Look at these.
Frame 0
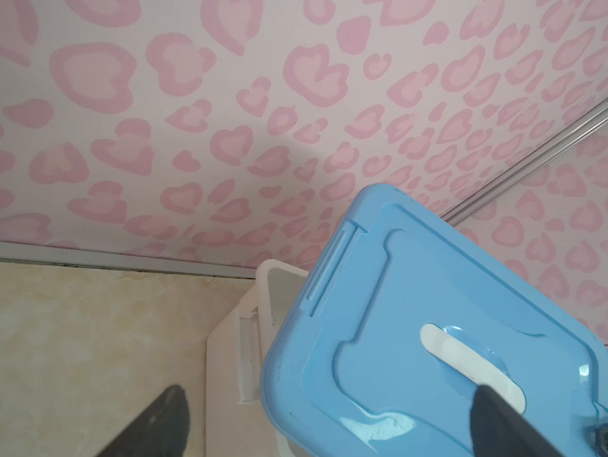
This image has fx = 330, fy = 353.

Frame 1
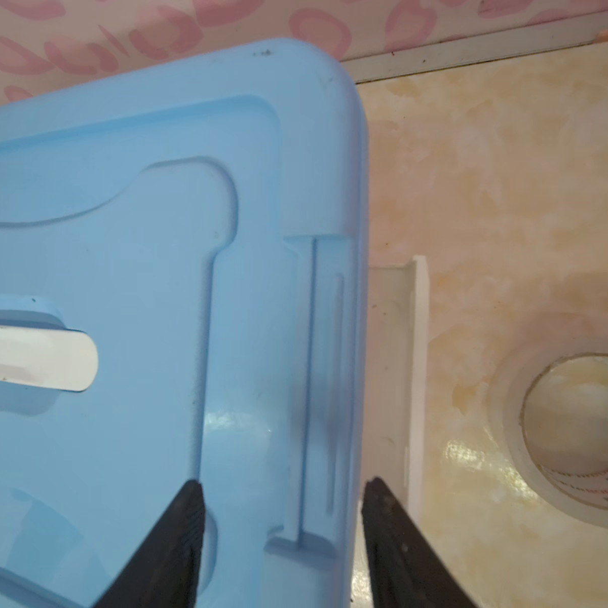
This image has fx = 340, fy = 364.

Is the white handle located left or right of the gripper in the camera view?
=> left
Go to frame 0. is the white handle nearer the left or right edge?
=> right
